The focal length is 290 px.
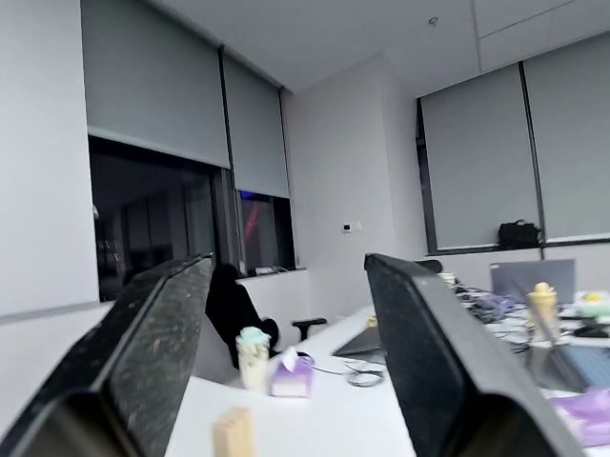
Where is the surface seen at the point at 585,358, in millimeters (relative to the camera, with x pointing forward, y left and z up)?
(729, -734, -290)

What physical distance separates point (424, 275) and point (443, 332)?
0.017 meters

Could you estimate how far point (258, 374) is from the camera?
75.5cm

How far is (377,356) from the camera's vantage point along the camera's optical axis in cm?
88.6

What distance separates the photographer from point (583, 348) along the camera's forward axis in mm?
787

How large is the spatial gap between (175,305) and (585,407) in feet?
2.277

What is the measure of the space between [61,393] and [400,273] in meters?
0.073

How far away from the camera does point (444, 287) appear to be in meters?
0.069

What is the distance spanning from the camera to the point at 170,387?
0.071 meters

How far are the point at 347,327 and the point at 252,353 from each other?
21.46 inches

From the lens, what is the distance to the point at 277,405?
664mm

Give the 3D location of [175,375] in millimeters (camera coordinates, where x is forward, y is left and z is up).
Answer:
(74, 31, -33)

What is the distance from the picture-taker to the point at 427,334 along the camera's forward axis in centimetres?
6.1

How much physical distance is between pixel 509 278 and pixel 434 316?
154.1 cm

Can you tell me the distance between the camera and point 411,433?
7.0cm

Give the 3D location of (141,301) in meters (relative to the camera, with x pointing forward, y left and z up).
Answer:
(0.066, 0.036, -0.013)

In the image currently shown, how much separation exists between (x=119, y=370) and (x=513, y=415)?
0.069 meters

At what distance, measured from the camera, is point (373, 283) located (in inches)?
3.65
